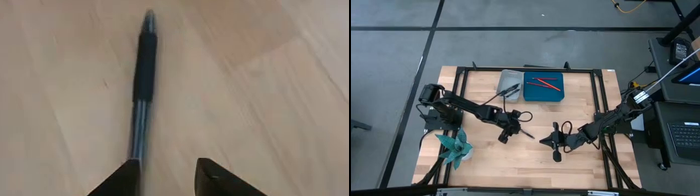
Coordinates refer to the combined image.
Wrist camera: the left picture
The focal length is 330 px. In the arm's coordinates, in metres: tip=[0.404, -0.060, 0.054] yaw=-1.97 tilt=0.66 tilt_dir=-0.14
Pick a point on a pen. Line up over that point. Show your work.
Pen: pixel (139, 94)
Spot straight below the gripper: (182, 187)
Error right in the image ≈ -0.021 m
Error up in the image ≈ 0.049 m
Image right, in the arm's axes = (cos(yaw), sin(yaw)) = (cos(-1.97), sin(-1.97)) = (-0.389, -0.921)
Image up, in the arm's axes = (-sin(yaw), cos(yaw)) = (0.921, -0.389)
Move = error right * image right + error up * image up = -0.021 * (-0.389, -0.921) + 0.049 * (0.921, -0.389) = (0.053, 0.000) m
Target = tip + move = (0.404, -0.060) + (0.053, 0.000) = (0.457, -0.060) m
Distance to move = sqrt(0.053^2 + 0.000^2) = 0.053 m
Lined up before the move (within 0.02 m)? 0.053 >= 0.02, so no
